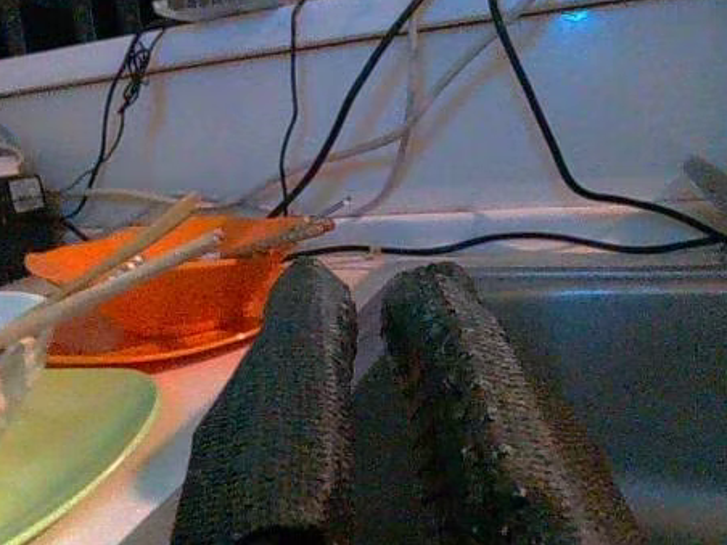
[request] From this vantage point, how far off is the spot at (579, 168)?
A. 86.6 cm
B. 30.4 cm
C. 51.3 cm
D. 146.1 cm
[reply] C.
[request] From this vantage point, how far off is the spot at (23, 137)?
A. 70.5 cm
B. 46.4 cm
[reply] A.
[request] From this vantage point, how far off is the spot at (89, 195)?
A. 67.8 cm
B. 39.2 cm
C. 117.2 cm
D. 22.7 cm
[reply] A.
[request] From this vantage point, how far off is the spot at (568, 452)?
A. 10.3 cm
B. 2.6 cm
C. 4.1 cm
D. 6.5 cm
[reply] D.
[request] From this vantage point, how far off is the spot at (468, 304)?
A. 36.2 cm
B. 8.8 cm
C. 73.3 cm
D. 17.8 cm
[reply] B.
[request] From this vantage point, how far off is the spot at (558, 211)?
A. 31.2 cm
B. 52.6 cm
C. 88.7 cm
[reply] B.
